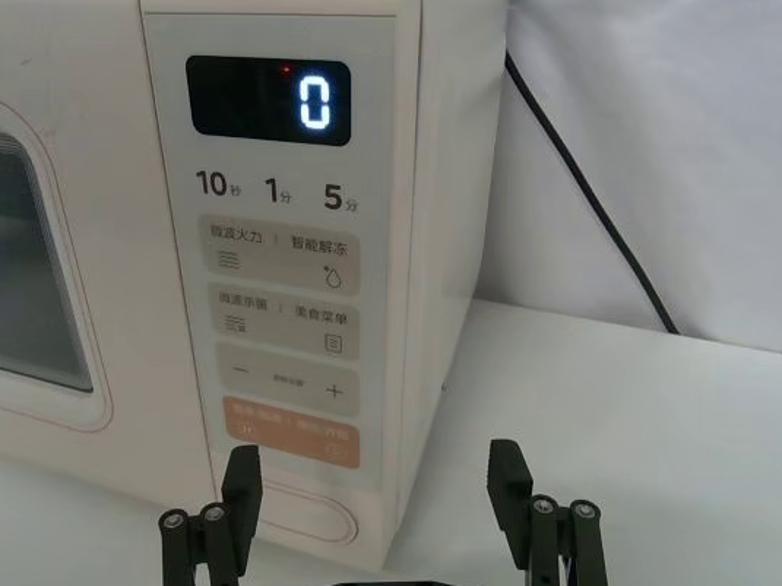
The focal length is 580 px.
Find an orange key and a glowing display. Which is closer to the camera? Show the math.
Orange key: at (294, 431), depth ~ 23.2 cm
Glowing display: at (269, 103), depth ~ 17.2 cm
Depths: 17.2 < 23.2
Closer: glowing display
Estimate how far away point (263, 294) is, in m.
0.206
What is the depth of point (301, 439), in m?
0.233
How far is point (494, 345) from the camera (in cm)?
43.4
